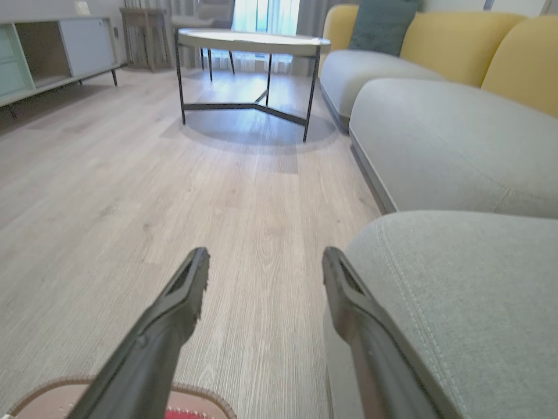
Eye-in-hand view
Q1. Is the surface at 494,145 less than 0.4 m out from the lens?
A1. no

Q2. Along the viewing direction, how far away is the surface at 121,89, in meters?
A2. 2.321

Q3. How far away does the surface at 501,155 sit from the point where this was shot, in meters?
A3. 0.610

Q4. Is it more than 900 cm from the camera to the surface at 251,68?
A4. no

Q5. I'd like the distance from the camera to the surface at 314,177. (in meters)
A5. 1.238

